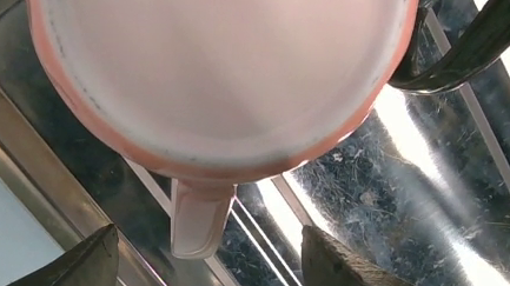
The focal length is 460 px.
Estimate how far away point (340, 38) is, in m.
0.09
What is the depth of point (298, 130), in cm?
9.8
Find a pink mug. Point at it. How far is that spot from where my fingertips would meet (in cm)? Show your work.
Where the fingertips would meet: at (211, 232), depth ≈ 14.9 cm
Pink mug: at (213, 10), depth ≈ 8.9 cm
Ahead = object depth − fingertip depth = 8.9 − 14.9 = -6.0 cm
Right of the fingertips ≈ 0.1 cm
Down from the fingertips ≈ -5.0 cm
Distance = √(ahead² + right² + down²) = √((-6.0)² + 0.1² + (-5.0)²) = 7.8 cm
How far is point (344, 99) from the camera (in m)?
0.10
